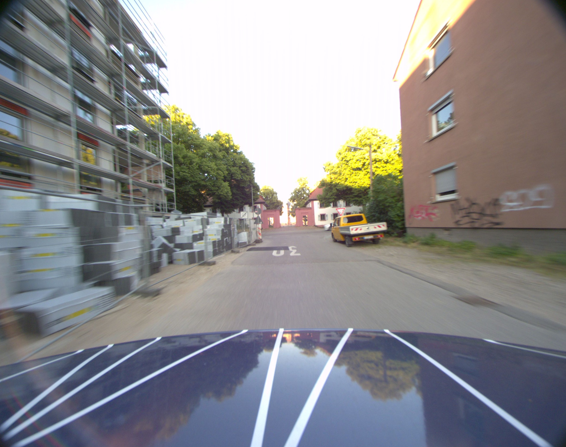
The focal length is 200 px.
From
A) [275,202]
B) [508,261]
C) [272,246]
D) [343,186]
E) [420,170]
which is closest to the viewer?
[508,261]

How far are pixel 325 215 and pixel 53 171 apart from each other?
44569mm

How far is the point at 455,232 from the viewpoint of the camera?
805cm

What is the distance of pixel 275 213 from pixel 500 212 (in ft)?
143

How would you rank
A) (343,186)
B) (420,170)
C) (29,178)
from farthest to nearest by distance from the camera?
(343,186), (420,170), (29,178)

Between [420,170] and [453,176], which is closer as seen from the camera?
[453,176]

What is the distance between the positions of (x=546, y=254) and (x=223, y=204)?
113 feet

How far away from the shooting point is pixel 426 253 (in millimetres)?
8737

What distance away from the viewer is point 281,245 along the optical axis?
15.2 metres

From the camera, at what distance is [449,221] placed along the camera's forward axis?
8263 millimetres

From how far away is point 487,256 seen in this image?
6.65m

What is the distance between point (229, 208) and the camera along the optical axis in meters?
36.5

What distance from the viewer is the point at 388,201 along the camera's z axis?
12.0 meters

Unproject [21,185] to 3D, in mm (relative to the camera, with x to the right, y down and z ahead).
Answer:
(-10084, -1476, 7804)

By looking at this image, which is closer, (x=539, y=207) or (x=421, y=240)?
(x=539, y=207)

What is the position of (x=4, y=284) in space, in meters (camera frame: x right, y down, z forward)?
(-4.91, 1.07, 3.54)

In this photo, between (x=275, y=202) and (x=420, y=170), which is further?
(x=275, y=202)

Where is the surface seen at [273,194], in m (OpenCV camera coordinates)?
(-3.29, -9.27, 64.55)

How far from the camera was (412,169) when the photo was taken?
1046 cm

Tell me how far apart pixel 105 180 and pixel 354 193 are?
3370 centimetres

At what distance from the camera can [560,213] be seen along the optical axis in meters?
4.96

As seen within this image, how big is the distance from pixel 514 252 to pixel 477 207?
69.1 inches

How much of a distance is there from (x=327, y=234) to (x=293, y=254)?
1578 cm
